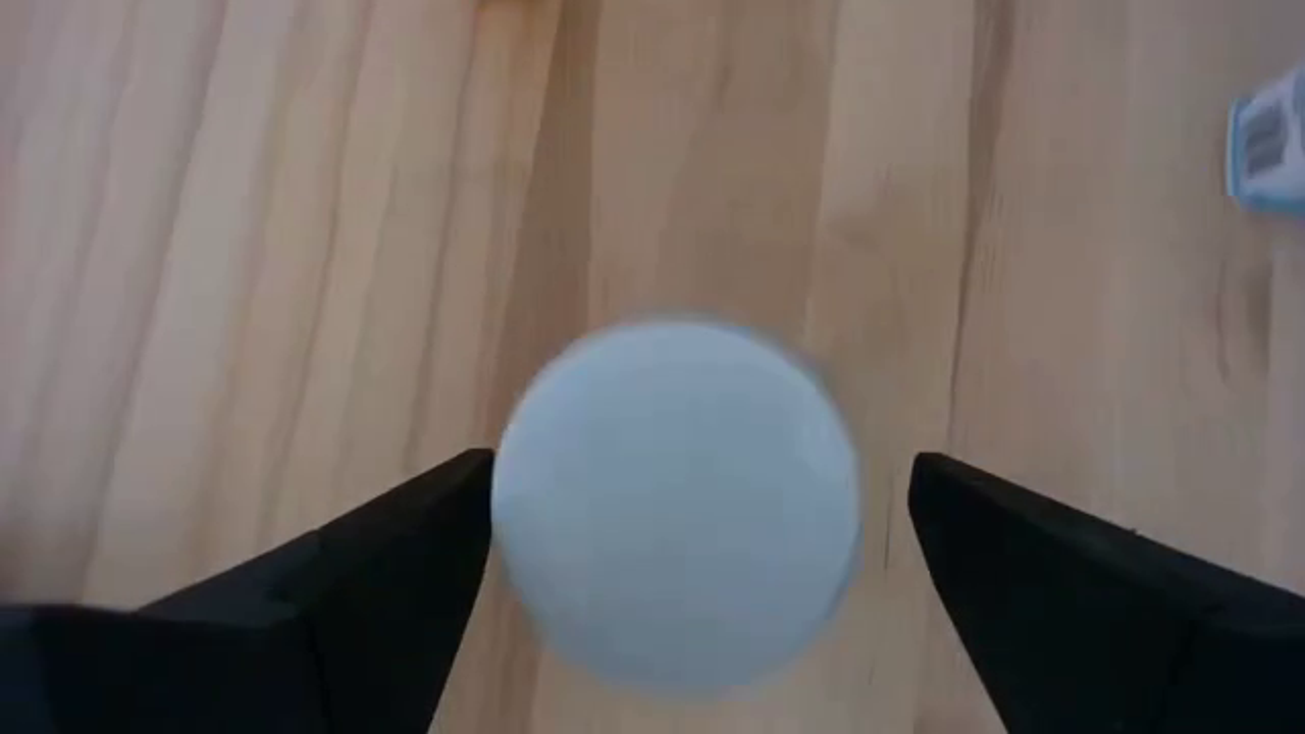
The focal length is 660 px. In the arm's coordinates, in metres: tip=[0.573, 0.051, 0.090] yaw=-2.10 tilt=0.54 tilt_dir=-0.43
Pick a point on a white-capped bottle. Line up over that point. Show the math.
White-capped bottle: pixel (677, 500)
Where the gripper would land: (718, 488)
Error right in the picture: about -0.006 m
Error up in the picture: about -0.002 m
Picture right, in the arm's axes = (cos(yaw), sin(yaw)) = (cos(-2.10), sin(-2.10)) = (-0.505, -0.863)
Picture up, in the arm's axes = (-sin(yaw), cos(yaw)) = (0.863, -0.505)
Move = error right * picture right + error up * picture up = -0.006 * (-0.505, -0.863) + (-0.002) * (0.863, -0.505) = (0.001, 0.006) m
Goal = tip + move = (0.573, 0.051) + (0.001, 0.006) = (0.574, 0.057) m
Distance to move = sqrt(0.001^2 + 0.006^2) = 0.006 m
Lined up before moving (within 0.02 m)? 0.006 < 0.02, so yes
